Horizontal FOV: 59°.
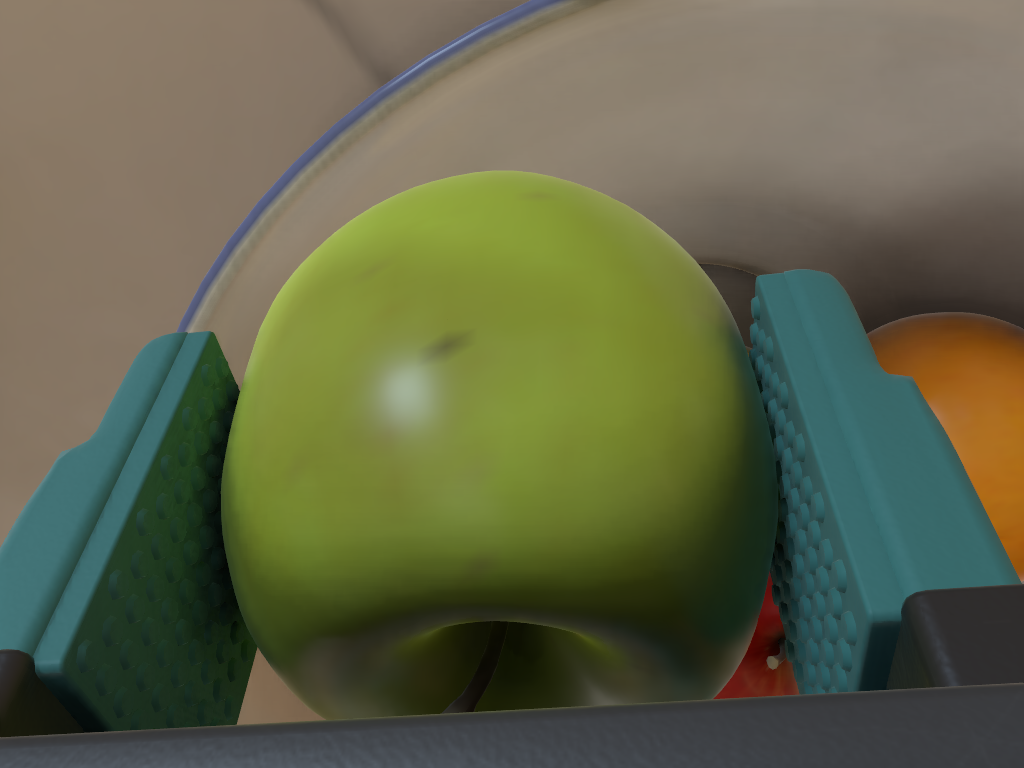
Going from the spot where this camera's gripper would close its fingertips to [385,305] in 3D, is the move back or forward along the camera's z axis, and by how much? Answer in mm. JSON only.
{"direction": "back", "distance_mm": 33}

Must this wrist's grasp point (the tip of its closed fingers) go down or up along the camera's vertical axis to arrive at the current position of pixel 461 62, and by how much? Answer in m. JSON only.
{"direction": "up", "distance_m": 0.058}

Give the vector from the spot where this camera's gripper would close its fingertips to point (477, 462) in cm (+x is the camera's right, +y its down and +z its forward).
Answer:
(-0.1, 0.4, -4.3)

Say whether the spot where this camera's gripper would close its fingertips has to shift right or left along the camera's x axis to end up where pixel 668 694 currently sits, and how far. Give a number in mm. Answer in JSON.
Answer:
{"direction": "right", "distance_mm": 20}

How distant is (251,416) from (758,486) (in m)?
0.058

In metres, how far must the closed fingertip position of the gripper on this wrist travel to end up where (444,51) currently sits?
0.065

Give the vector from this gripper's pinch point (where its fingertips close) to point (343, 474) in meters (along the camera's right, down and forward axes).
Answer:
(-0.015, 0.006, -0.040)

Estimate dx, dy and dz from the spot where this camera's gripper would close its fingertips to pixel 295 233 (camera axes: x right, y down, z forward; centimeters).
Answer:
(-4.3, -3.5, 5.8)

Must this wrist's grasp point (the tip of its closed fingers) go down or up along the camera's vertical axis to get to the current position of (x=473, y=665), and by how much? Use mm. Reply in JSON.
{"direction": "down", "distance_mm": 33}

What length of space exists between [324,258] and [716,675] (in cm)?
6.8

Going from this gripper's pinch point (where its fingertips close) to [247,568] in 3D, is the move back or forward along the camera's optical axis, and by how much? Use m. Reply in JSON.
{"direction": "back", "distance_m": 0.031}

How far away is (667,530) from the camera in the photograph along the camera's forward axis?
0.298 feet

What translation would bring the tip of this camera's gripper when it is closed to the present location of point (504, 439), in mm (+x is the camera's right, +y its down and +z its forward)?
(1, 2, -43)

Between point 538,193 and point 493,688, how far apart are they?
0.206ft

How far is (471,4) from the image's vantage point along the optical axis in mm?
240

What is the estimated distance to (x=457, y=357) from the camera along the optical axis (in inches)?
3.61

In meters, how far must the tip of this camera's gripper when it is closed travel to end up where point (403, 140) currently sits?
0.083

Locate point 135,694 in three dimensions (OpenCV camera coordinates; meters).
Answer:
(-0.040, 0.033, 0.096)

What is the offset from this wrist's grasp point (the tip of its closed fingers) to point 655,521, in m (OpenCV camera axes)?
(0.016, 0.010, -0.041)

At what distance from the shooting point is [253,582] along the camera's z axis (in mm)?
100
